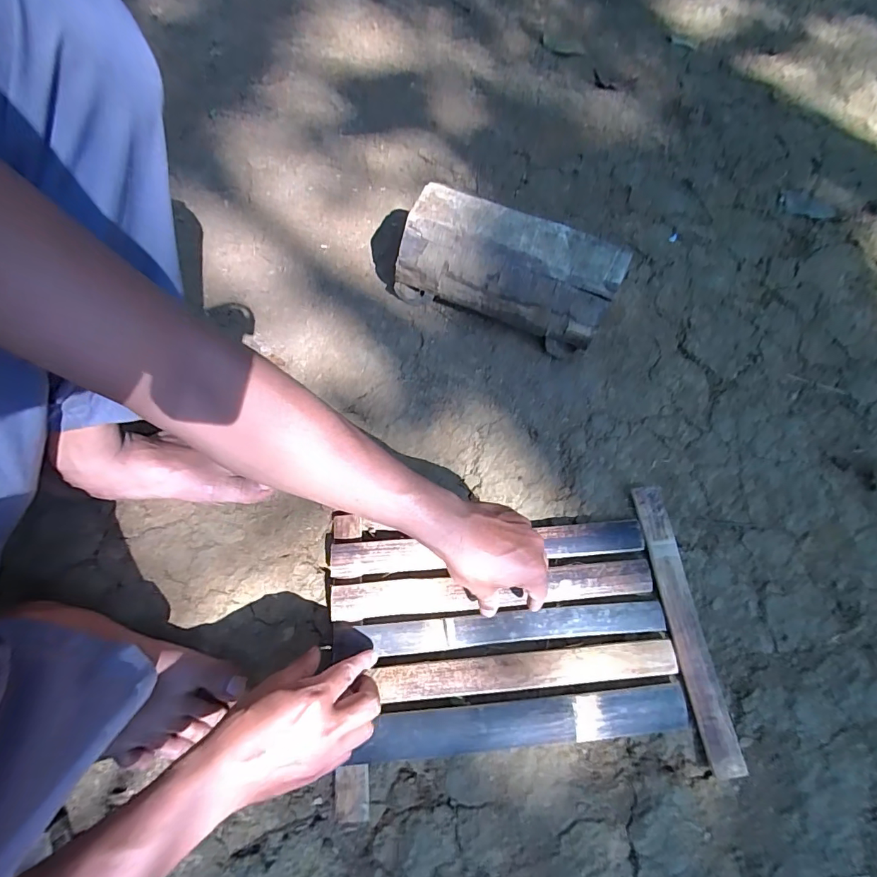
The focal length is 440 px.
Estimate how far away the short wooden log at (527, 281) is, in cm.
60.5
